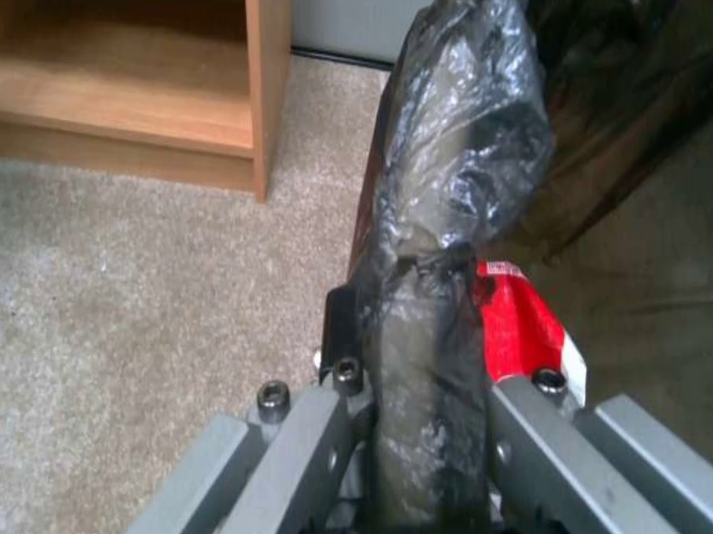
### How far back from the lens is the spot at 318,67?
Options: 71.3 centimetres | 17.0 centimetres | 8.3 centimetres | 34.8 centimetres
71.3 centimetres

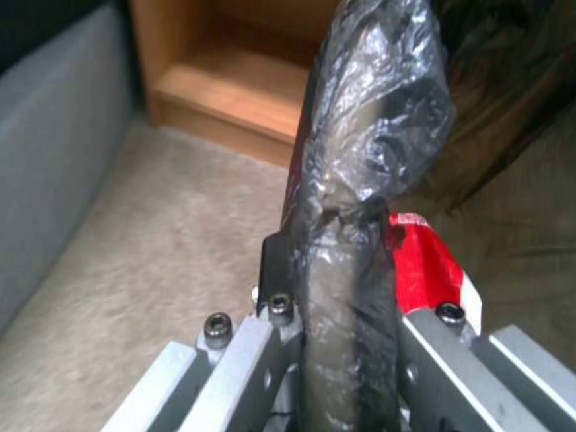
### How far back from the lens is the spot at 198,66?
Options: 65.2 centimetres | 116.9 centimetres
65.2 centimetres

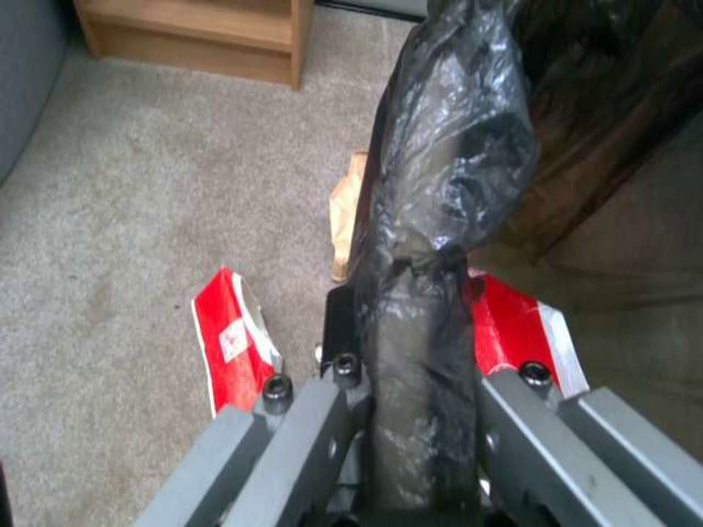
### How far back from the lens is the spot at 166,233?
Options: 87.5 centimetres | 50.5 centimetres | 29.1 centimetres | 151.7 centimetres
50.5 centimetres

